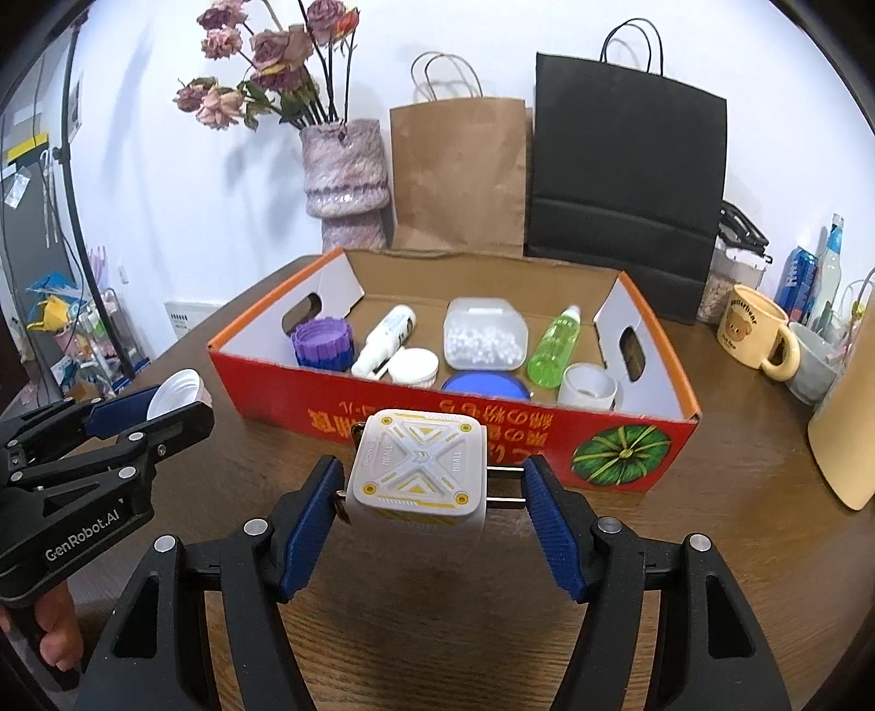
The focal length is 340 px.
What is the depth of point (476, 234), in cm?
43.7
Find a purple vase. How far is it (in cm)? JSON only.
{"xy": [344, 156], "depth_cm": 38.2}
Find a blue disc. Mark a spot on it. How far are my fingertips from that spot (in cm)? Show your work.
Where the fingertips would meet: pixel (435, 462), depth ~ 12.9 cm
Blue disc: pixel (484, 383), depth ~ 24.9 cm
Ahead = object depth - fingertip depth = 24.9 - 12.9 = 12.0 cm
Right of the fingertips ~ 3.8 cm
Down from the fingertips ~ -2.7 cm
Total distance = sqrt(ahead**2 + right**2 + down**2) = sqrt(12.0**2 + 3.8**2 + (-2.7)**2) = 12.9 cm
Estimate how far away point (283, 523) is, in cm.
7.4
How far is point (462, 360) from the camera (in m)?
0.260
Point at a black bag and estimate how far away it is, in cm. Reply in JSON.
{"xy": [630, 146], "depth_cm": 27.6}
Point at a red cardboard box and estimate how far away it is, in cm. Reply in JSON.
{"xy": [627, 445], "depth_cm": 15.7}
